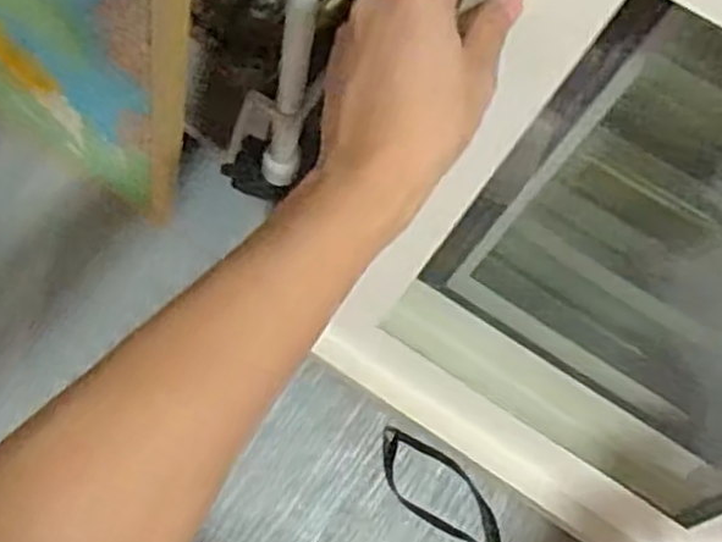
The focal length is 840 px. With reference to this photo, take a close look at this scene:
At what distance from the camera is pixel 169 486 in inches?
11.30

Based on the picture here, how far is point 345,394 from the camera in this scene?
2.364 feet

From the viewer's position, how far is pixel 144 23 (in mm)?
469

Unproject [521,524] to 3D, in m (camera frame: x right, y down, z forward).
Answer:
(0.121, 0.201, 0.713)

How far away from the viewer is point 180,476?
29.2cm

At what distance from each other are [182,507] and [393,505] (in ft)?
1.434

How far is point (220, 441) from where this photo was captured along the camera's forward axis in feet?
1.011

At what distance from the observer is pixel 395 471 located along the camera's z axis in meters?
0.714

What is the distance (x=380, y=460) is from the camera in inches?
28.13

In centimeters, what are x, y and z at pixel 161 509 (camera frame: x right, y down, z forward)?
(-6.9, 8.2, 28.5)

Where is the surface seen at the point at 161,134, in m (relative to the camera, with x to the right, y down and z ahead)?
(-0.145, -0.098, 0.584)

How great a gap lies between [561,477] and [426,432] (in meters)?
0.109

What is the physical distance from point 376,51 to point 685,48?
583mm

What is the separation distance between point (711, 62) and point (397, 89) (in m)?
0.589

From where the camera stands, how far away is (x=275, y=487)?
69.5cm

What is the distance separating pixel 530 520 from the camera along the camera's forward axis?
0.713 meters

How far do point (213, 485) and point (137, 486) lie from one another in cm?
3.7
